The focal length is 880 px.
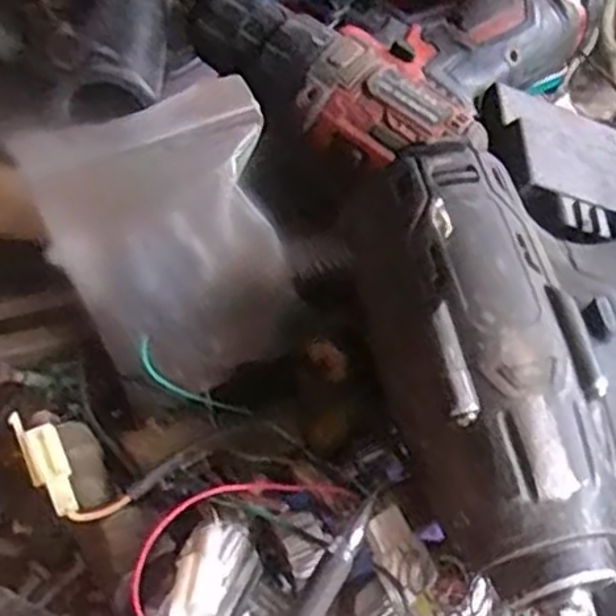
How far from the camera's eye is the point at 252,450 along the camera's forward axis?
0.317 m

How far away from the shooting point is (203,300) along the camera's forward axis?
1.104 feet

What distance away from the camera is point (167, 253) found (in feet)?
1.093

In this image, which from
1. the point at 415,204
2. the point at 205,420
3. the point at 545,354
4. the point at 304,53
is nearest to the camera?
the point at 545,354

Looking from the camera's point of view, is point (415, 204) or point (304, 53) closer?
point (415, 204)

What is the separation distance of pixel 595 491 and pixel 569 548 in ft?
0.061

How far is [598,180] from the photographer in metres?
0.379

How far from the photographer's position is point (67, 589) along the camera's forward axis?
1.052 ft

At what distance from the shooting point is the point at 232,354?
33.2 centimetres

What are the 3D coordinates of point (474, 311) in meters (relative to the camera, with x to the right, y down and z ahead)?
(0.053, 0.001, 0.276)

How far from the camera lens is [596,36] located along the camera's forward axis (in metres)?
0.503

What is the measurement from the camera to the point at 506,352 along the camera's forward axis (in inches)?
10.62

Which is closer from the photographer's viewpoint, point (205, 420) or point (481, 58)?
point (205, 420)

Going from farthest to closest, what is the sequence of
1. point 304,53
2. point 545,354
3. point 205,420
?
point 304,53 > point 205,420 > point 545,354

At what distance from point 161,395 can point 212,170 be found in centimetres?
8.9

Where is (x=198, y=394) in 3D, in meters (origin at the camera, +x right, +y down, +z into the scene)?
(-0.041, 0.033, 0.337)

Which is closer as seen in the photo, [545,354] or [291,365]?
[545,354]

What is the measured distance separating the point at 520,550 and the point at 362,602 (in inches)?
2.43

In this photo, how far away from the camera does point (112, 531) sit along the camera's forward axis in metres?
0.309

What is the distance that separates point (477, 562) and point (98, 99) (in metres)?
0.221

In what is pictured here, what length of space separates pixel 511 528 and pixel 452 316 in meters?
0.067

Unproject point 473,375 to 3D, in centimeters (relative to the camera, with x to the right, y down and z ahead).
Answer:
(5.1, 2.1, 27.0)

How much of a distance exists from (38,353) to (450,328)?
7.15 inches
